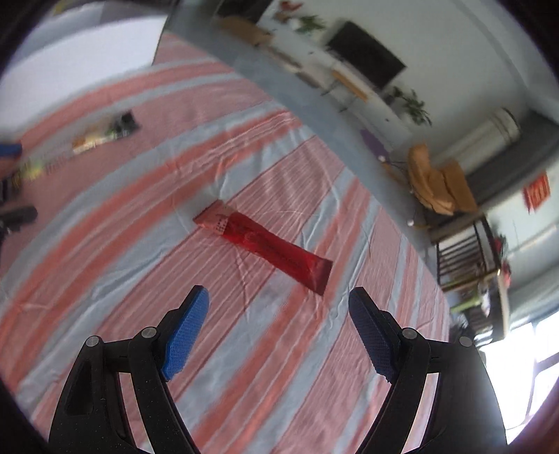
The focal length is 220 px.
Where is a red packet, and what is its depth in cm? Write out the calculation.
Pixel: (265, 246)
Edges: (202, 211), (328, 279)
Size in the image = sqrt((328 - 202)^2 + (279 - 211)^2) = 143 px
Actual size ≈ 14.0 cm
Depth = focal length * actual size / size in the image = 220 * 14.0 / 143 = 21.5 cm
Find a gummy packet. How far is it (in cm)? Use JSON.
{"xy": [104, 134], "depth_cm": 17.3}
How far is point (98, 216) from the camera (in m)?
0.14
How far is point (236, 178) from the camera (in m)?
0.25
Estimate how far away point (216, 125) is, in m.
0.27
